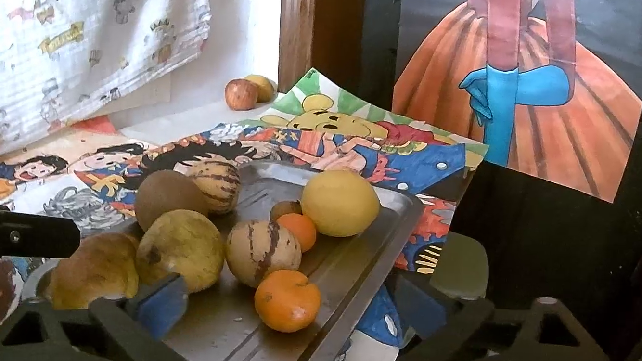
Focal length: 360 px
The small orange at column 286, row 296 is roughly 3.7 cm across.
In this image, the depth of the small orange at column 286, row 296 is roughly 19.2 cm.
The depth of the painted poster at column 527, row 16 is 56.5 cm.
